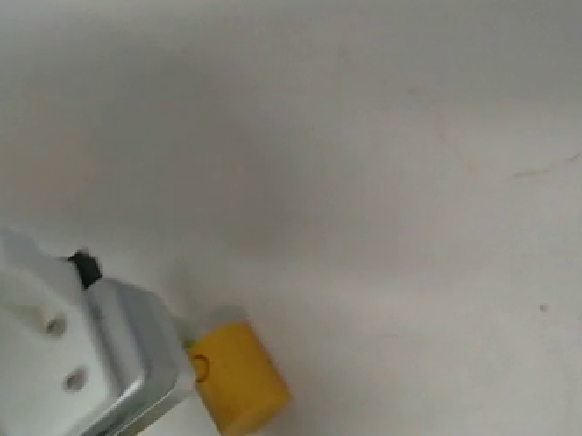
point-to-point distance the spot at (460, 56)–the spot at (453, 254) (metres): 0.08
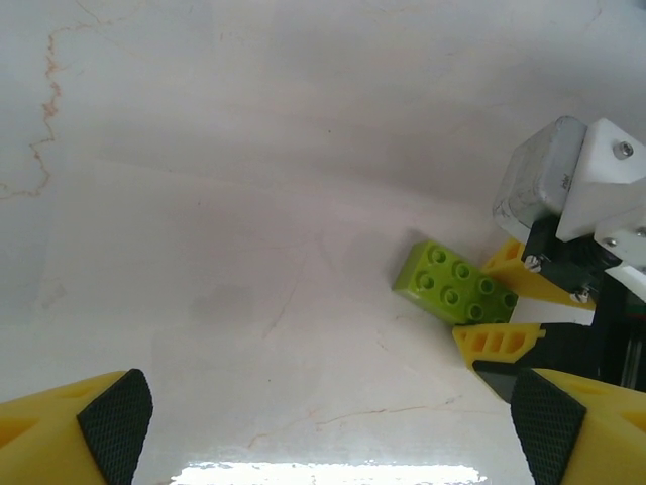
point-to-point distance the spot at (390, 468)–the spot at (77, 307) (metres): 0.18
